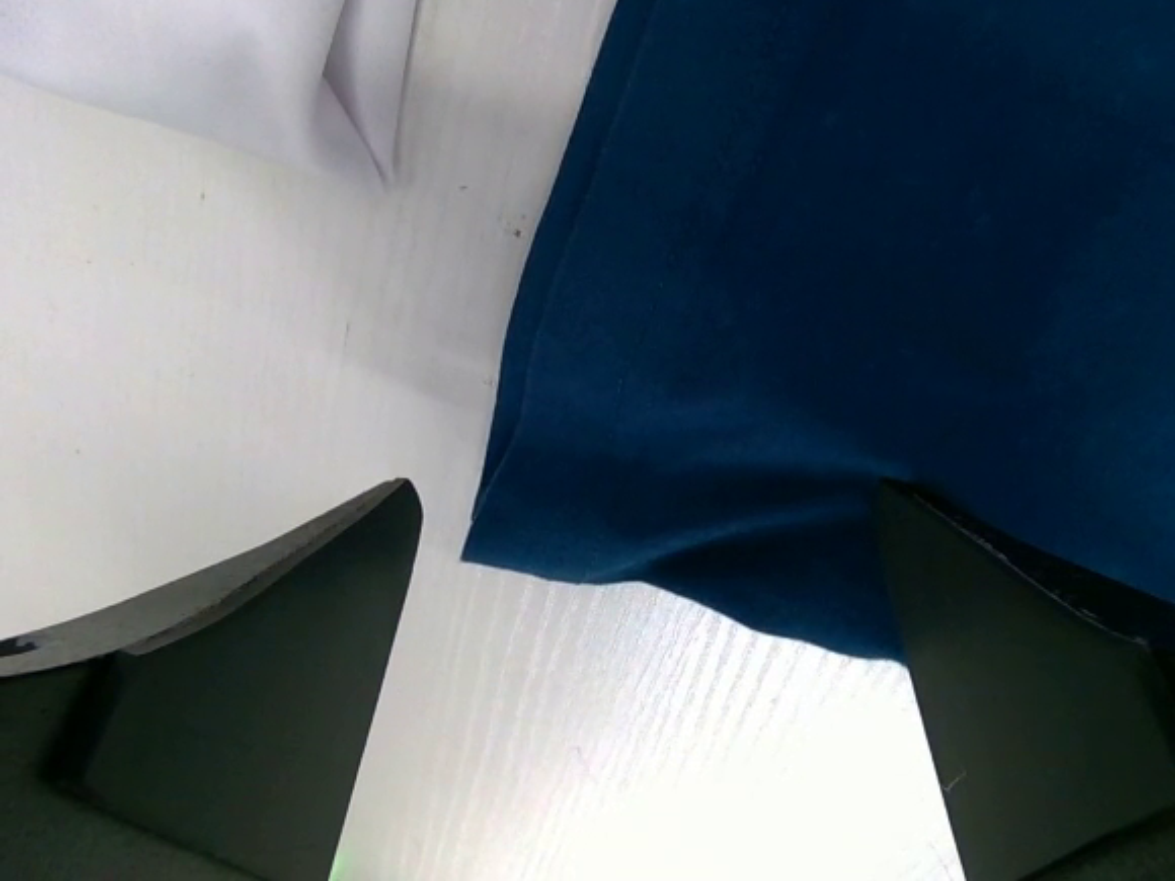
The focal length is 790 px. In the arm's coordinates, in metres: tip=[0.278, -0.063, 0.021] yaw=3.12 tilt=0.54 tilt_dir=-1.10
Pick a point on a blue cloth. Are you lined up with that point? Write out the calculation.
Blue cloth: pixel (924, 201)
Where the gripper would land: (628, 485)
Gap right in the image ≈ 0.049 m
Gap up in the image ≈ 0.057 m
Image right, in the arm's axes = (cos(yaw), sin(yaw)) = (cos(3.12), sin(3.12)) = (-1.000, 0.022)
Image up, in the arm's axes = (-sin(yaw), cos(yaw)) = (-0.022, -1.000)
Move = gap right × image right + gap up × image up = 0.049 × (-1.000, 0.022) + 0.057 × (-0.022, -1.000) = (-0.050, -0.056) m
Target = tip + move = (0.278, -0.063) + (-0.050, -0.056) = (0.228, -0.119) m
Distance to move = √((-0.050)² + (-0.056)²) = 0.075 m
Lined up (within 0.02 m)? 0.075 ≥ 0.02, so no
